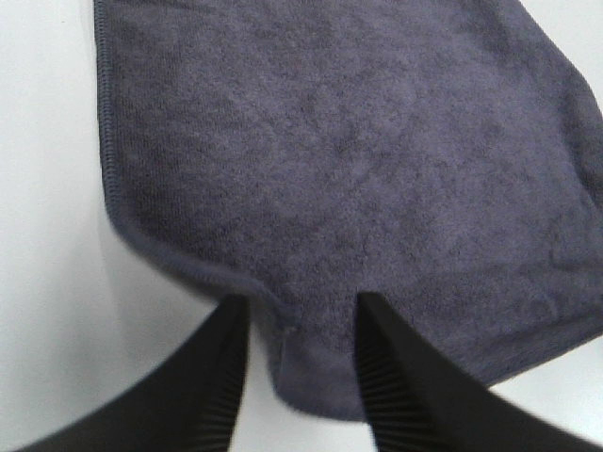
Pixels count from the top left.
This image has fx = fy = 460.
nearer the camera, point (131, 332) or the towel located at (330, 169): point (131, 332)
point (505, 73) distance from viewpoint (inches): 12.8
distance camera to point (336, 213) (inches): 9.1
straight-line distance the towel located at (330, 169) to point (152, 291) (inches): 4.2
